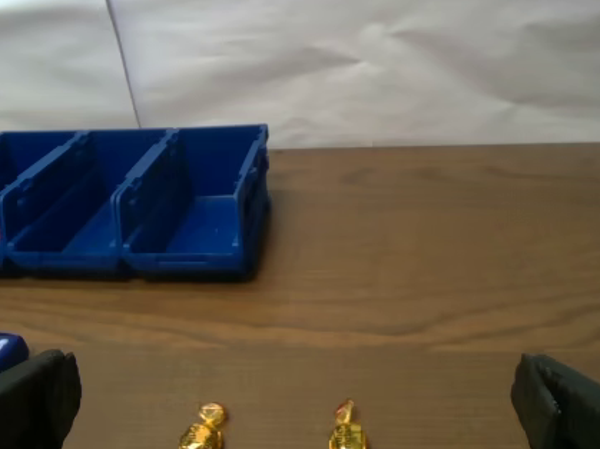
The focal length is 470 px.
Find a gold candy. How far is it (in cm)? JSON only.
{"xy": [199, 441], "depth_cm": 25.4}
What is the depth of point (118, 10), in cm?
53.7
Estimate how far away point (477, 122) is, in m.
0.56
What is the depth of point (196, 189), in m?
0.50
